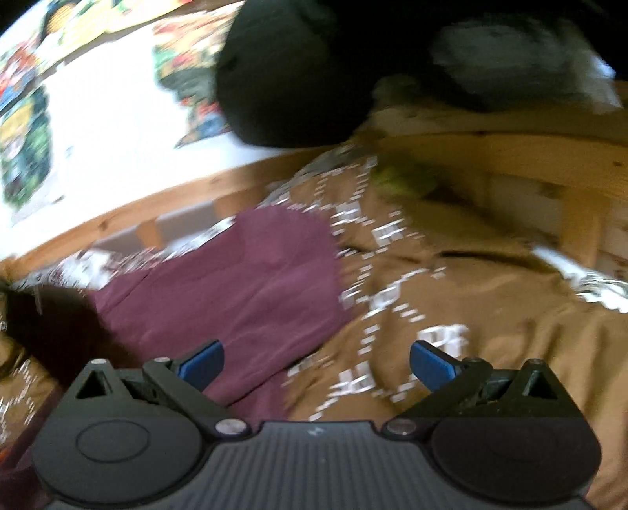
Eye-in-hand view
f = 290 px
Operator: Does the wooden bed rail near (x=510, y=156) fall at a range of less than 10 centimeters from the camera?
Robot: no
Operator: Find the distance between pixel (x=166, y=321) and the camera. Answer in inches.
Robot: 14.3 inches
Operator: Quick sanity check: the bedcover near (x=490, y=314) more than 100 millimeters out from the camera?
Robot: yes
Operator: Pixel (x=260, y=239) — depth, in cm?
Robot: 42.0 centimeters
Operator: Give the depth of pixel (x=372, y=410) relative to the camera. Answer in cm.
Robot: 19.2 centimeters
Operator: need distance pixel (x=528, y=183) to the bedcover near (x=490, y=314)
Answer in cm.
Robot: 22.2 centimeters
